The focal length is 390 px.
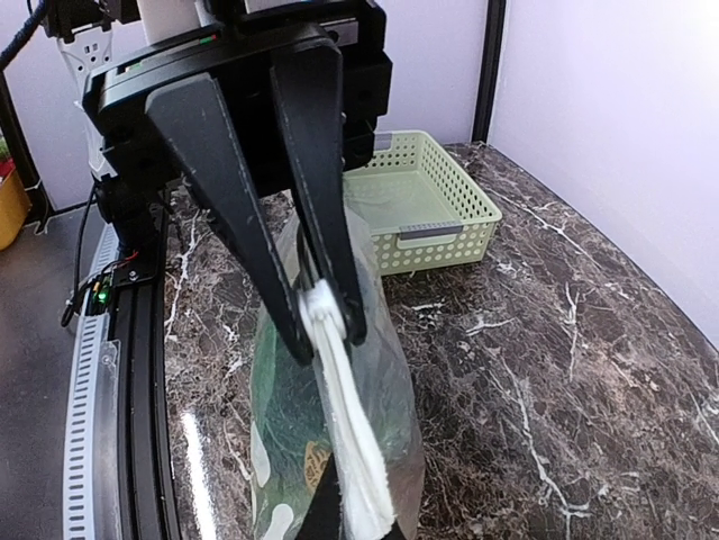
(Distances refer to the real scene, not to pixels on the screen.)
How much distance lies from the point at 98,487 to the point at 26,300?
35.7cm

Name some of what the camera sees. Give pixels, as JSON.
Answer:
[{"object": "bag", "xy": [383, 384]}]

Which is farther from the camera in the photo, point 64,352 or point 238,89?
point 64,352

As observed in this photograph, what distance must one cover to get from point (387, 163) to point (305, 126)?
0.63 meters

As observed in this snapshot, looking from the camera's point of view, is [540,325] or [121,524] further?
[540,325]

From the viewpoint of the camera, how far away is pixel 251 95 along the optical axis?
104 mm

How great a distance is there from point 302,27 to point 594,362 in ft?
1.51

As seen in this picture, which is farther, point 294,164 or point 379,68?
point 379,68

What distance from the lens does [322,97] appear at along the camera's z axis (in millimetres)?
92

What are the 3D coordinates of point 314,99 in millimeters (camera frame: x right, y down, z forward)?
(-9, -44, 92)

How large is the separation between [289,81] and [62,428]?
0.44 meters

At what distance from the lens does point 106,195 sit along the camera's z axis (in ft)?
1.43

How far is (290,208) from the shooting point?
623mm

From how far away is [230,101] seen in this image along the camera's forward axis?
0.10 metres

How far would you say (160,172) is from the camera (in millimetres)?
124

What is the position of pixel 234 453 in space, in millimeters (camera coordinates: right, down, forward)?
(-107, 171, 322)

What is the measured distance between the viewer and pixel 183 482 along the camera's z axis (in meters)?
0.30

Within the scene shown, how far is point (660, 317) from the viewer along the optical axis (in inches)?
17.01
